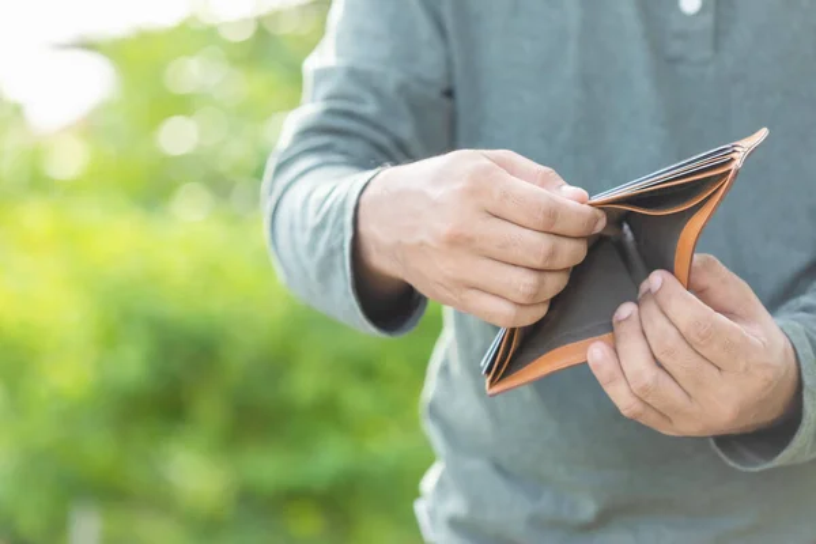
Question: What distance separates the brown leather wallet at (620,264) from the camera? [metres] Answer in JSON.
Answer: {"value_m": 0.821}

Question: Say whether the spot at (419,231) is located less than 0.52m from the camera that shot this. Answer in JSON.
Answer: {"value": false}

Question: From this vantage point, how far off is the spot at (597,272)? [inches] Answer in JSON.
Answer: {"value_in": 32.3}

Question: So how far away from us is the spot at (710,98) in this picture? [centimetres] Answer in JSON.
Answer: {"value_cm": 90.9}

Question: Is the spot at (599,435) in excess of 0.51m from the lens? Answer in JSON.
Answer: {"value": true}

